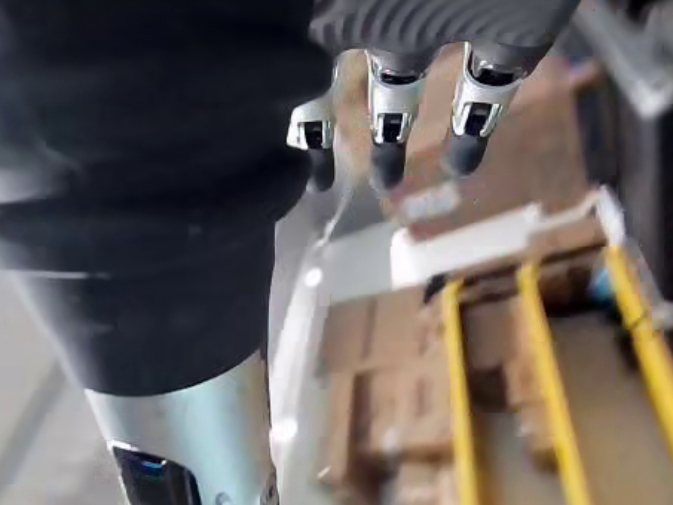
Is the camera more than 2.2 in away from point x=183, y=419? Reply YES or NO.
YES.
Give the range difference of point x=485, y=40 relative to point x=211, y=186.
About 1.7 in.
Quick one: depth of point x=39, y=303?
About 2.3 in.
